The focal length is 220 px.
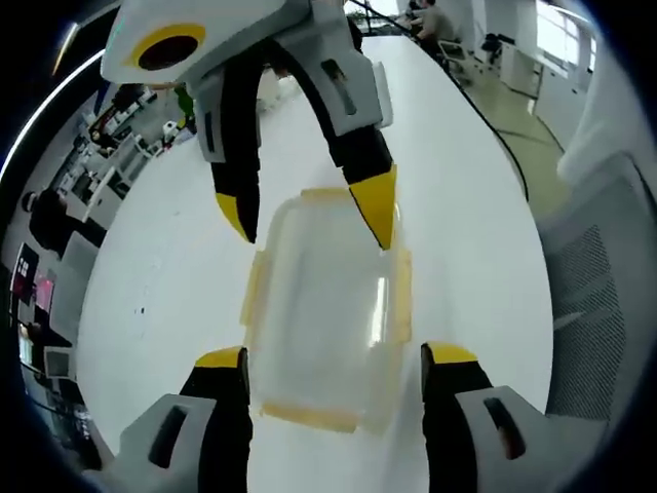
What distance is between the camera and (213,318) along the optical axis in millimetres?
230

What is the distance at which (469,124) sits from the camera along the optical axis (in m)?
0.301

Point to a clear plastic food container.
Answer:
[326,308]

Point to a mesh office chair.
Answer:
[595,298]

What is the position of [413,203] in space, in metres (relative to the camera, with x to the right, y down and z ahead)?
(0.095, -0.052, 0.245)

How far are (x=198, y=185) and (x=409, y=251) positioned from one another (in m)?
0.420

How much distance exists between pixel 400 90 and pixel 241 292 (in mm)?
527

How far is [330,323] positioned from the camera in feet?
0.662

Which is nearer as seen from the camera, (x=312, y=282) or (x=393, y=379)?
(x=393, y=379)

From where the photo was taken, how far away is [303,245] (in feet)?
0.821

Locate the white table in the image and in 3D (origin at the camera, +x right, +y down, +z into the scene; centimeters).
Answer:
(175,277), at (-25.2, 4.9, 27.7)

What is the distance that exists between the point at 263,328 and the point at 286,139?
33.6 centimetres

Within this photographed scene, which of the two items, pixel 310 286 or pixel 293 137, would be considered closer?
pixel 310 286

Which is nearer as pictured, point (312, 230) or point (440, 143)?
point (312, 230)

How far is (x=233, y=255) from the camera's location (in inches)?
10.54

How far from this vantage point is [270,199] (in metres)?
0.301

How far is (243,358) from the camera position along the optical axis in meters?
0.091

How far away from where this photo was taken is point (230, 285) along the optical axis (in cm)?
24.7

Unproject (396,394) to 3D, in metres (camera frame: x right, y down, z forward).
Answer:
(0.056, 0.131, 0.156)

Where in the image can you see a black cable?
(482, 113)

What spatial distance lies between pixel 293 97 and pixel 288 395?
2.141 feet
